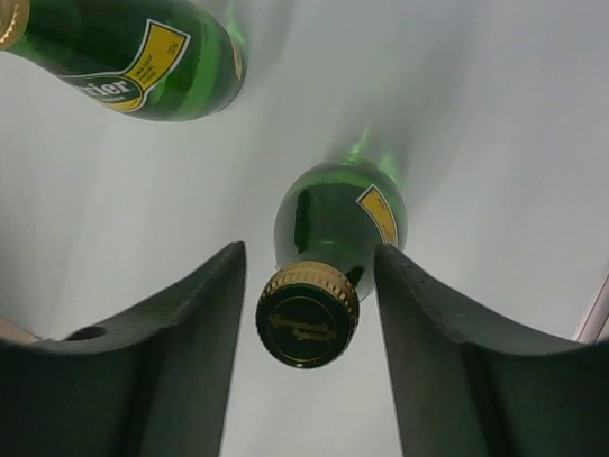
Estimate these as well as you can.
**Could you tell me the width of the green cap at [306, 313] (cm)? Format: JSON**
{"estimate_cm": 2.6}

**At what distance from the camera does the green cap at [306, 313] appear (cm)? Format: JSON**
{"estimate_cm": 11.6}

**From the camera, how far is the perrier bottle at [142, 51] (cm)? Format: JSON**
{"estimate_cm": 17.9}

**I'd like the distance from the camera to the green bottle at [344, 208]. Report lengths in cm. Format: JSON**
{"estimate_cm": 17.4}

